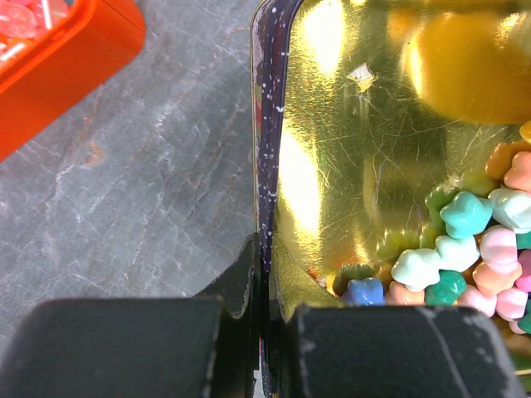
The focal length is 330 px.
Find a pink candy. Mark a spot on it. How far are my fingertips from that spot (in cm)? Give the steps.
Where the fingertips would meet: at (266, 240), depth ≈ 14.9 cm
Pink candy: at (499, 252), depth ≈ 17.7 cm
Ahead = object depth - fingertip depth = 17.7 - 14.9 = 2.8 cm
Right of the fingertips ≈ 12.8 cm
Down from the fingertips ≈ 1.0 cm
Total distance = sqrt(ahead^2 + right^2 + down^2) = sqrt(2.8^2 + 12.8^2 + 1.0^2) = 13.1 cm
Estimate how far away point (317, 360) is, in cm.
3.1
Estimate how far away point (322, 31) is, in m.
0.160
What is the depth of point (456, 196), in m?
0.183
